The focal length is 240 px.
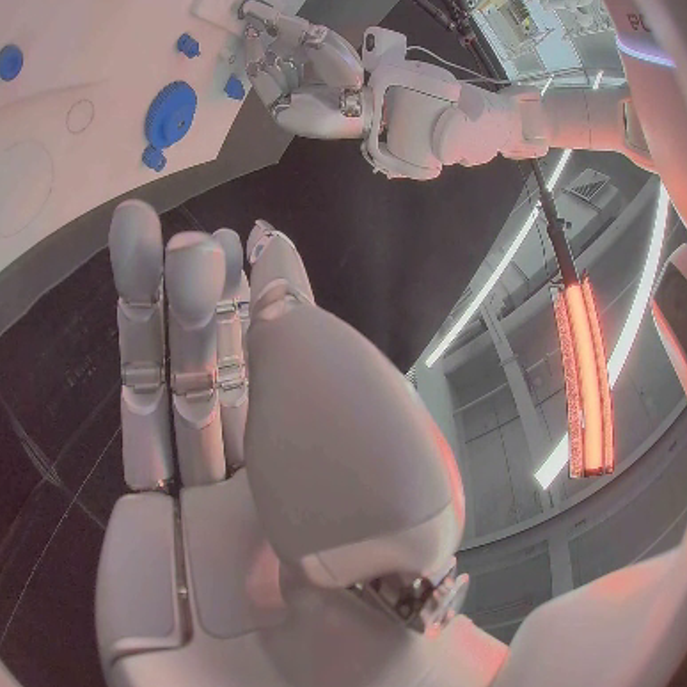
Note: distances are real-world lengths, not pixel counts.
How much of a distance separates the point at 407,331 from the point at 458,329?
4.724 ft

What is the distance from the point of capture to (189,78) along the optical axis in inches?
5.48

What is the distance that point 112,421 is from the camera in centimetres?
45.0

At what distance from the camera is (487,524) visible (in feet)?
6.706

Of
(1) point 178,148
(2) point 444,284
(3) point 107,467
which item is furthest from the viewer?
(2) point 444,284

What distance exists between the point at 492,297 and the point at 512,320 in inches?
14.12

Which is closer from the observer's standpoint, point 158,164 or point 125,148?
point 125,148

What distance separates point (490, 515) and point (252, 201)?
2978mm

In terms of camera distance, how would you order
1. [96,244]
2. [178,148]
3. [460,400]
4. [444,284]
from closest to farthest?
[96,244] < [178,148] < [444,284] < [460,400]

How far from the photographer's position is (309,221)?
0.989 metres

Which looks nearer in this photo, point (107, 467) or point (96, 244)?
point (96, 244)

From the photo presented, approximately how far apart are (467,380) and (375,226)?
8.269 feet

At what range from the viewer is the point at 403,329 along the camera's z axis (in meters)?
1.264

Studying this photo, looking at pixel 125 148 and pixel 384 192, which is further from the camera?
pixel 384 192

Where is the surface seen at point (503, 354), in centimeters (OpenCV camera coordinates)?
(168.7, 11.9, 226.0)

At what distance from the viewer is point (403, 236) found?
108.5 centimetres

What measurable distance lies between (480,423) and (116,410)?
3.246m

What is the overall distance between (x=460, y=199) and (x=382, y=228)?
45.1cm

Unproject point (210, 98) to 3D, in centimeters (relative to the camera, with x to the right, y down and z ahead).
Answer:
(-14.8, -23.1, 19.0)

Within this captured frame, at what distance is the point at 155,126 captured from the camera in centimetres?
13.4

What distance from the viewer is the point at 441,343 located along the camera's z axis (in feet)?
8.224

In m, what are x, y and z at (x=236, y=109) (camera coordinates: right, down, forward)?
(-0.148, -0.277, 0.259)

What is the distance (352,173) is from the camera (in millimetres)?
941
